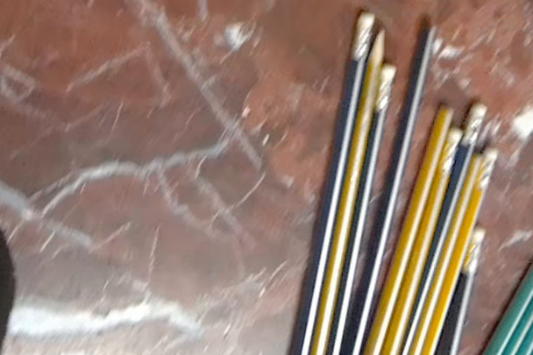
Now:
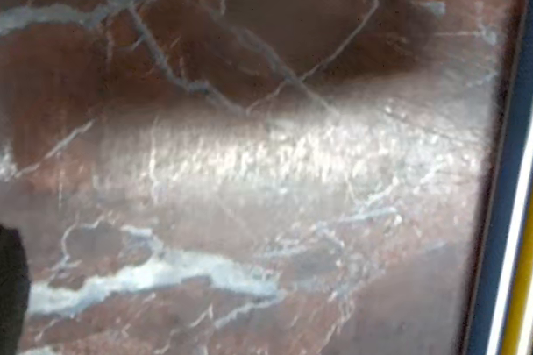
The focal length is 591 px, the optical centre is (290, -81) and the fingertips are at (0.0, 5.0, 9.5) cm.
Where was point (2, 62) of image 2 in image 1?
[98, 190]
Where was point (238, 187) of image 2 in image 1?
[190, 266]
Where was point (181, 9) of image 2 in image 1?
[180, 171]
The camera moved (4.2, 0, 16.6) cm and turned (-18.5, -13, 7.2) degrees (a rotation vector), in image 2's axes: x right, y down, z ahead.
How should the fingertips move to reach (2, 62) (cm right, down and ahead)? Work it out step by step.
Match in image 1: (98, 190)
Lens distortion: small
Corrected for the turn = (98, 190) rotated by (18.5, 13, -7.2) degrees = (269, -13)
Parallax in x = 269 - 2 = 267 px
Pixels from centre = 269 - 290 = -21 px
Depth = (focal length * move right - pixels from centre * move ahead) / parallax = (591 * 4.2 - (-21) * 16.6) / 267 = (2482.2 - (-348.6)) / 267 = 2830.8 / 267 = 10.6 cm
Right of the camera ≈ -5.2 cm
Down from the camera ≈ 2.4 cm
Offset = (right, down, depth) - fingertips = (-5.2, 2.4, 10.6) - (0.0, 5.0, 9.5) = (-5.2, -2.6, 1.1) cm
Between the fingers? no
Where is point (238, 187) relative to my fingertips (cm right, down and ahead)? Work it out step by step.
Match in image 1: (190, 266)
Lens distortion: small, but non-square pixels can throw off triangulation
Estimated depth ≈ 12.1 cm
Right of the camera ≈ -1.1 cm
Down from the camera ≈ 5.1 cm
Offset = (right, down, depth) - fingertips = (-1.1, 5.1, 12.1) - (0.0, 5.0, 9.5) = (-1.1, 0.1, 2.6) cm
Between the fingers? no
